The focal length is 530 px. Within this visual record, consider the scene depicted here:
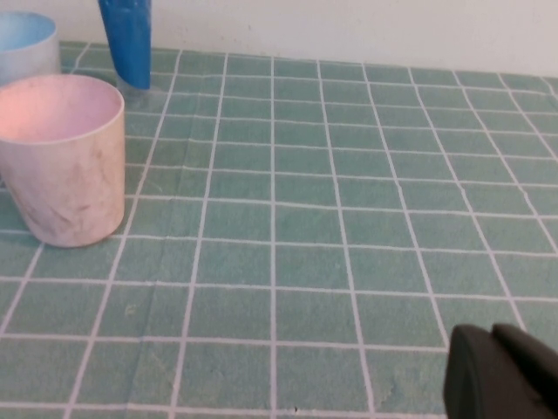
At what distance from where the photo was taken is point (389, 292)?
310 millimetres

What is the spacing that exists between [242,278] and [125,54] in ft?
0.713

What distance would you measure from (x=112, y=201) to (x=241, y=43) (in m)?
0.291

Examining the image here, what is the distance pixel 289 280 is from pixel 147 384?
10.0 cm

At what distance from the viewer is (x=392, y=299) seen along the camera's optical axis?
0.306 metres

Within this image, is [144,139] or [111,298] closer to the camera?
[111,298]

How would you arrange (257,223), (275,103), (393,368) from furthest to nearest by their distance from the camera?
1. (275,103)
2. (257,223)
3. (393,368)

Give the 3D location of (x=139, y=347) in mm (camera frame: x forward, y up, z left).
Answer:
(268, -67, 67)

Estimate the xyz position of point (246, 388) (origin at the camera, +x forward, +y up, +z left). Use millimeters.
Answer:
(256, -83, 12)

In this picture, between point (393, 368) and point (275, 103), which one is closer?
point (393, 368)

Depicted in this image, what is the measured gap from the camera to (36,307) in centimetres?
28.1

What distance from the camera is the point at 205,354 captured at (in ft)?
0.878

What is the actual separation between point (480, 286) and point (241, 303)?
0.478ft

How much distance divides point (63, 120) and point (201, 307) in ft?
0.443

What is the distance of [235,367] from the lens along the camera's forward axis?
263 millimetres

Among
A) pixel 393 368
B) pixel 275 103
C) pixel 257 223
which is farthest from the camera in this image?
pixel 275 103

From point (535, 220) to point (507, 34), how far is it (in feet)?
0.811

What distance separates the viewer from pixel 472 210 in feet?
1.230

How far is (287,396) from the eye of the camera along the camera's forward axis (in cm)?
25.4

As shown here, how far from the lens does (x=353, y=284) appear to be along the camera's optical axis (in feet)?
1.026

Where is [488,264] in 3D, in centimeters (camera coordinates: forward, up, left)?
(33.6, -3.1, -13.7)

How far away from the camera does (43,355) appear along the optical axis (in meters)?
0.260

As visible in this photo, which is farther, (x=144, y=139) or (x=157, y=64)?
(x=157, y=64)
